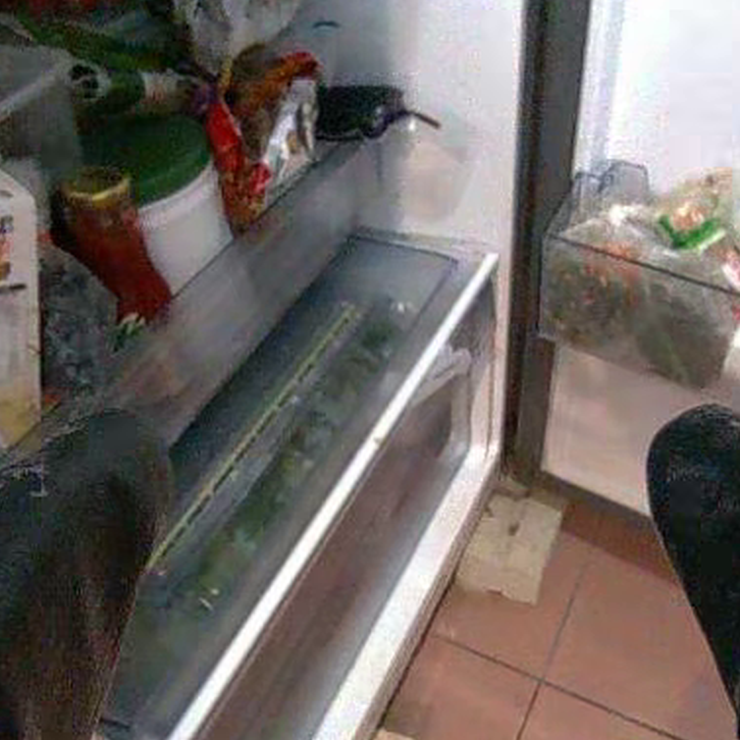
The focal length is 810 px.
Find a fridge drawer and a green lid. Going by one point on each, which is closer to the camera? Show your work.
Fridge drawer: at (273, 462), depth ≈ 57.7 cm
Green lid: at (161, 152), depth ≈ 50.6 cm
Depths: 50.6 < 57.7
Closer: green lid
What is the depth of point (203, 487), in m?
0.56
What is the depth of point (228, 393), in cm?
61.3
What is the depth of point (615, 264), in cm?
51.3
